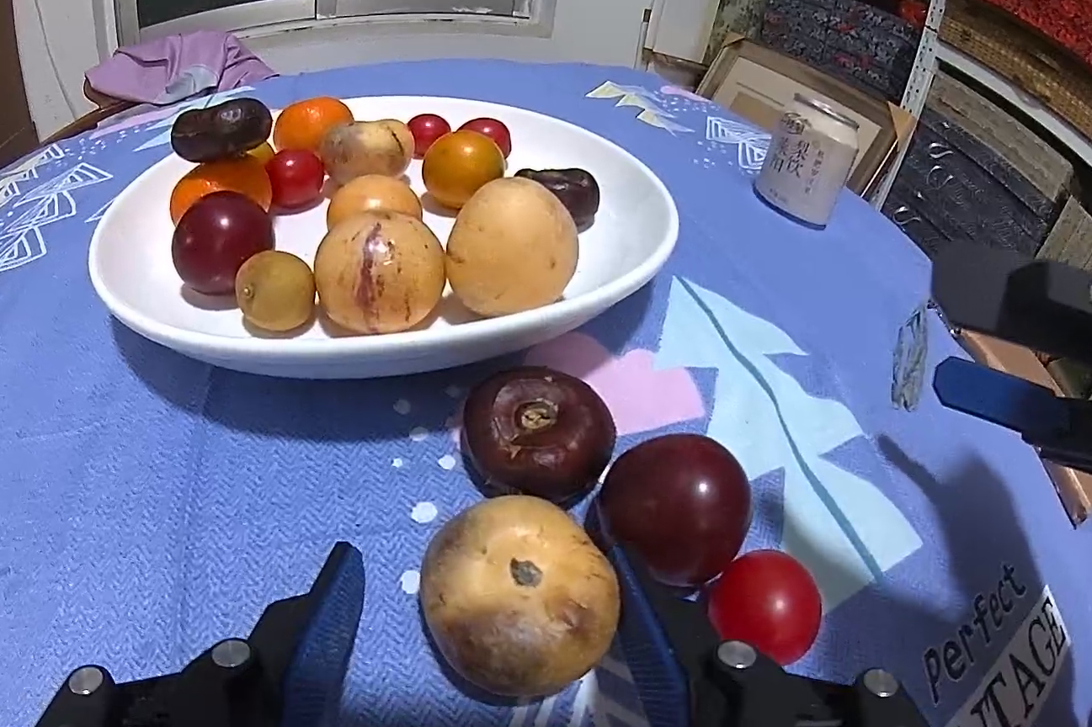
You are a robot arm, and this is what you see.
If the red fruit seen at (764, 602) were pushed directly toward the centre of the photo, which way would it move in the image, left or right?
[1] left
[2] right
[1]
Suppose each object is pasted where the other one was. Is the red fruit seen at (764, 602) now to the left or right of the tan round fruit seen at (520, 598)?
[1] left
[2] right
[1]
